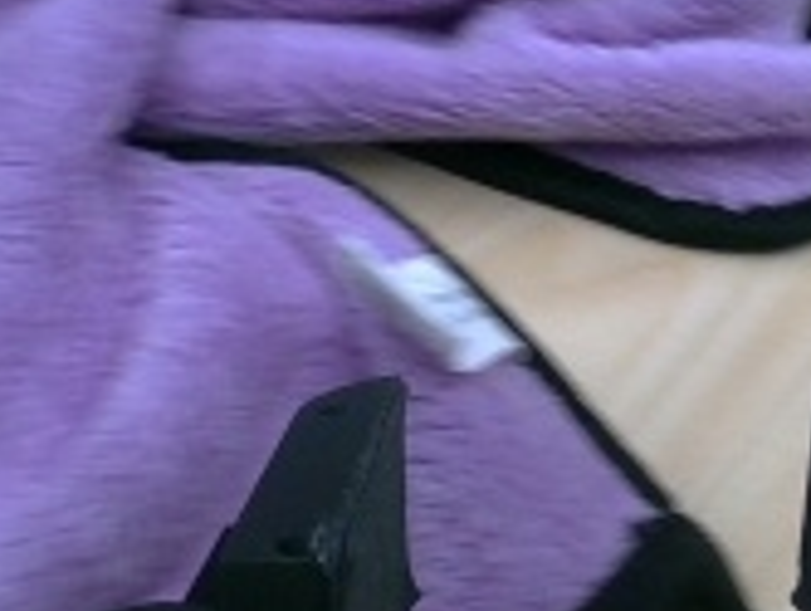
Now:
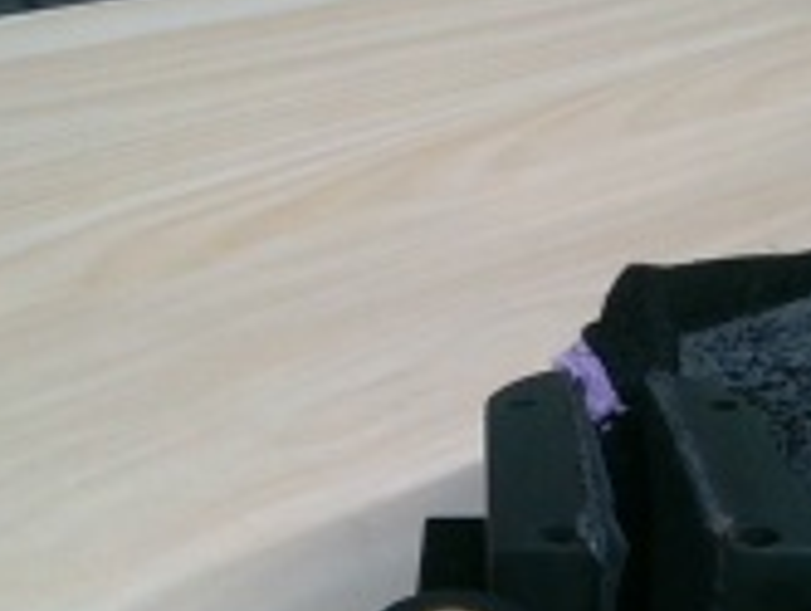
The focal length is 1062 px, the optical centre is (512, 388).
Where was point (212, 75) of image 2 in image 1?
out of view
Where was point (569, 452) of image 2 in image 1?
on the gripper
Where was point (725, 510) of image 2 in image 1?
on the gripper
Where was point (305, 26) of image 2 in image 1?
out of view
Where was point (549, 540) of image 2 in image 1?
on the gripper
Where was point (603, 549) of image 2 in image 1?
on the gripper
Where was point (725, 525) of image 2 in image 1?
on the gripper
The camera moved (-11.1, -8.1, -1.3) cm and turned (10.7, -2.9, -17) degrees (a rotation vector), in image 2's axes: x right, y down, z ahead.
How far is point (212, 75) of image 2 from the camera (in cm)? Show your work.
Same point in image 1: out of view, so can't triangulate
Estimated depth ≈ 31.2 cm
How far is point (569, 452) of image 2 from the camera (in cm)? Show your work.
Same point in image 1: it moves with the camera, so can't triangulate
Estimated depth ≈ 9.3 cm
